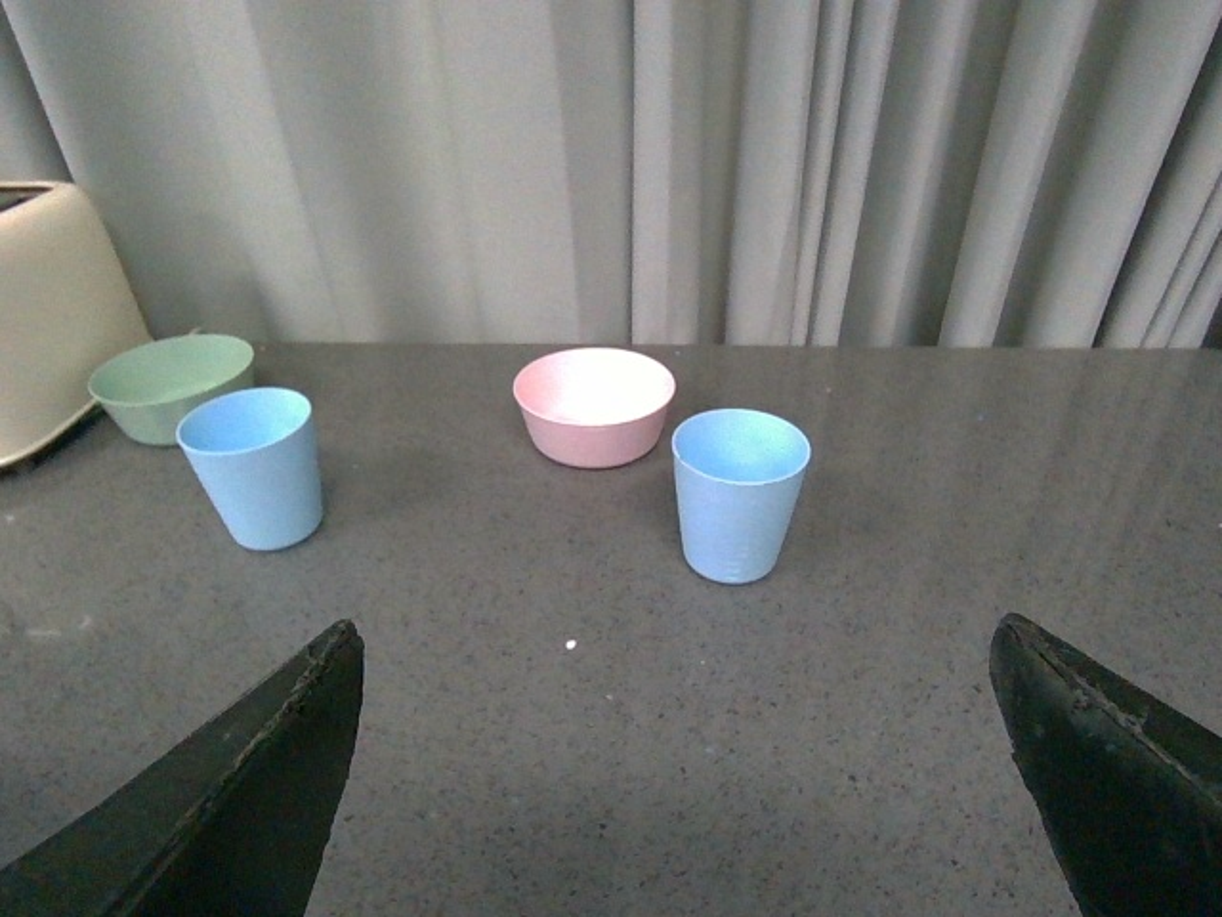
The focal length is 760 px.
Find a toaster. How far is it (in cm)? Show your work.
Location: (69, 314)
Edge pixels: (75, 186), (75, 423)
Apparent size = 423 - 186 = 237 px
True size ≈ 19.9 cm
Depth = focal length · true size / apparent size = 760 · 19.9 / 237 = 63.8 cm
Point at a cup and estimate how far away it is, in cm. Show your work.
Location: (739, 459)
Edge pixels: (741, 409), (741, 583)
Apparent size = 583 - 409 = 174 px
True size ≈ 10.3 cm
Depth = focal length · true size / apparent size = 760 · 10.3 / 174 = 45.0 cm
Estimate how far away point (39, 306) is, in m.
0.569
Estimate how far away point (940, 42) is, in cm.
58.1
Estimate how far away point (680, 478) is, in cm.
42.2
